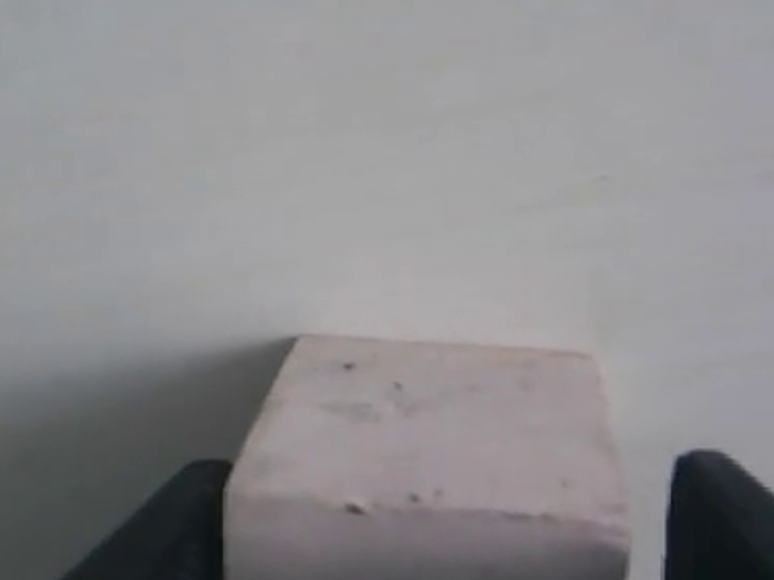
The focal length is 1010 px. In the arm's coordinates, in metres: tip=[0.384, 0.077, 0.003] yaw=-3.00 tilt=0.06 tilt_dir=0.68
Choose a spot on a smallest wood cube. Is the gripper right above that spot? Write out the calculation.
Smallest wood cube: at (430, 539)
Going straight down, the gripper lands at: (457, 534)
Gap right in the image ≈ -0.002 m
Gap up in the image ≈ 0.012 m
Image right, in the arm's axes = (cos(yaw), sin(yaw)) = (cos(-3.00), sin(-3.00)) = (-0.990, -0.141)
Image up, in the arm's axes = (-sin(yaw), cos(yaw)) = (0.141, -0.990)
Move = gap right × image right + gap up × image up = -0.002 × (-0.990, -0.141) + 0.012 × (0.141, -0.990) = (0.004, -0.012) m
New position = tip + move = (0.384, 0.077) + (0.004, -0.012) = (0.388, 0.065) m
Length of the move = √(0.004² + (-0.012)²) = 0.013 m
Lined up (within 0.02 m)? 0.013 < 0.02, so yes
